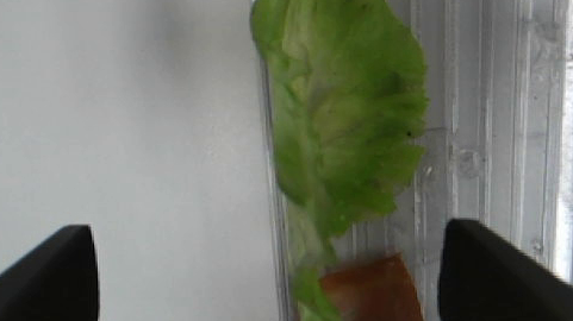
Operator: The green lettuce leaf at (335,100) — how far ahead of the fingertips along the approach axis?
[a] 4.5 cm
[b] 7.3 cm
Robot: b
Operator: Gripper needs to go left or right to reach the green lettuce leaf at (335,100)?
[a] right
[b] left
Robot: a
